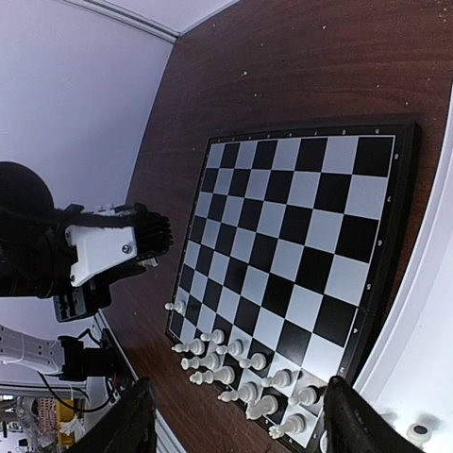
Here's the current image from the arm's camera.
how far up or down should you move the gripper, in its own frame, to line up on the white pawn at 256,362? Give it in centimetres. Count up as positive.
-13.7

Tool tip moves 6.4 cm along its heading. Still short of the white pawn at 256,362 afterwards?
yes

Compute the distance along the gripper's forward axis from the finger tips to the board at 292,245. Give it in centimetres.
18.0

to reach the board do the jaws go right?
yes

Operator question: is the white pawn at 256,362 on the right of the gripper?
yes

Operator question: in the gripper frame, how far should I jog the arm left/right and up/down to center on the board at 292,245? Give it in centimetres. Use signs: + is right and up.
4.6, -3.9

